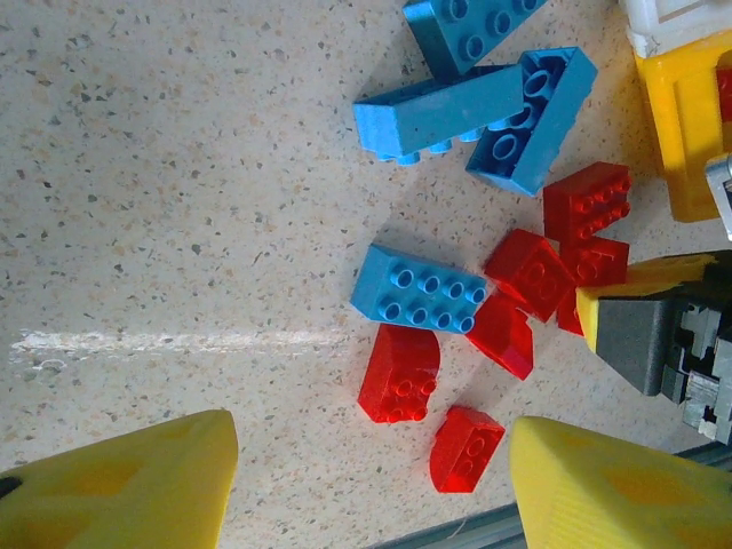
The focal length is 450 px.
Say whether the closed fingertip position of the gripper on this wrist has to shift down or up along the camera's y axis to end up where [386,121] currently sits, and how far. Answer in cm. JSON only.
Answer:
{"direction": "up", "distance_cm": 9.1}

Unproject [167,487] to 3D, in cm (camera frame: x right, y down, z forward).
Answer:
(-2.9, 3.1, 6.5)

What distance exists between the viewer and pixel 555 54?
19.9 centimetres

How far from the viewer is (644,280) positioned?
261 mm

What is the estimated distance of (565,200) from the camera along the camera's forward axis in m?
0.24

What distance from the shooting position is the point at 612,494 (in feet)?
0.20

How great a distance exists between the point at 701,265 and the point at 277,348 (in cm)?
22.8

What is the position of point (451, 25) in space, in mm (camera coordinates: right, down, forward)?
(33, -96, 171)

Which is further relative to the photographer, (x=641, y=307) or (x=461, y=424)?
(x=461, y=424)

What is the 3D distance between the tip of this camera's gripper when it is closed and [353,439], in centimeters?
16.7

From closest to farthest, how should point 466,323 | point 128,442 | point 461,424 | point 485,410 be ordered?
point 128,442 → point 466,323 → point 461,424 → point 485,410

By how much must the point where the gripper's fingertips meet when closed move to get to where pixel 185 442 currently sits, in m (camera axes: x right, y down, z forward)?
(-0.032, -0.006, -0.018)

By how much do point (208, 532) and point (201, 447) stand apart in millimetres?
17

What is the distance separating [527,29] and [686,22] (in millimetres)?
68

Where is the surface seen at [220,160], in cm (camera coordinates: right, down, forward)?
(-5.5, -4.2, 16.6)

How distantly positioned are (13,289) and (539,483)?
16.8 cm

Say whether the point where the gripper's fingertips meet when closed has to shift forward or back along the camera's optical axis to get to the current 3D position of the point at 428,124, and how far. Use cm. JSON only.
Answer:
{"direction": "forward", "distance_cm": 7.4}

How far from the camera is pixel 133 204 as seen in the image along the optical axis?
0.16 m

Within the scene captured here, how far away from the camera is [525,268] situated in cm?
23.6

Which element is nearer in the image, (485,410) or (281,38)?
(281,38)

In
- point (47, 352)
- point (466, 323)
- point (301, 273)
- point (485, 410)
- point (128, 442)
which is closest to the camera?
point (128, 442)

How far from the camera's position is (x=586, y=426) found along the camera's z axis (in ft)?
1.24

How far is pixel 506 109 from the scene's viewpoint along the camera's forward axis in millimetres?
181

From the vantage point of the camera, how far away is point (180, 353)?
18.4 cm

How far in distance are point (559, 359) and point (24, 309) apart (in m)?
0.31

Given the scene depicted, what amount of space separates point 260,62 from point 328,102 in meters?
0.03

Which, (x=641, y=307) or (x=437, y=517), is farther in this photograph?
(x=437, y=517)
